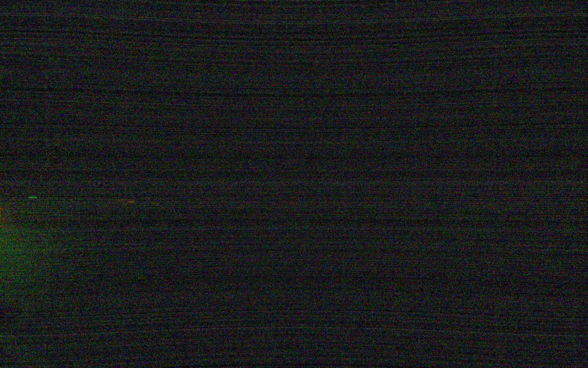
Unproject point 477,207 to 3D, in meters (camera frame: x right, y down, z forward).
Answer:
(7.84, 0.74, 12.88)

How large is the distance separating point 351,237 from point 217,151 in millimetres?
17047

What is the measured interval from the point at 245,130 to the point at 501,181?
18726 mm

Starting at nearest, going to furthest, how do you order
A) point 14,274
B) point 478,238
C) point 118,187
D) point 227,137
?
point 14,274 < point 478,238 < point 227,137 < point 118,187

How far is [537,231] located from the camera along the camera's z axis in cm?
989

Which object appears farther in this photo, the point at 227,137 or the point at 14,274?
the point at 227,137

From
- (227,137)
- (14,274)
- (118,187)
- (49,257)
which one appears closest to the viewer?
(14,274)

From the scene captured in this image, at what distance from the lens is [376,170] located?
15.1m

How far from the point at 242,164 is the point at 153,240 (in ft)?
42.2

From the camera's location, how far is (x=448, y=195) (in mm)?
13832

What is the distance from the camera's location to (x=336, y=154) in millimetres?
18385

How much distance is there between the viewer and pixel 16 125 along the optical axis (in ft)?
141

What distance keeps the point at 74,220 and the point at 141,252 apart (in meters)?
10.9

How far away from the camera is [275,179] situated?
19.6 m

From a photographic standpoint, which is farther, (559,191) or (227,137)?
(227,137)

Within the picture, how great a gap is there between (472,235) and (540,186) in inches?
215

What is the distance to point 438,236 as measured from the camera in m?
9.83

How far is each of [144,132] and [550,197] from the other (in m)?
31.2

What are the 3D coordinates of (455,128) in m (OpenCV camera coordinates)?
(8.53, -3.13, 15.93)

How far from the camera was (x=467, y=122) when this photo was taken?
1536cm

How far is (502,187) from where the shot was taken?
42.4 ft

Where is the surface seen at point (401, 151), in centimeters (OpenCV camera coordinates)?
(579, -201, 1628)

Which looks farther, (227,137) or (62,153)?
(62,153)
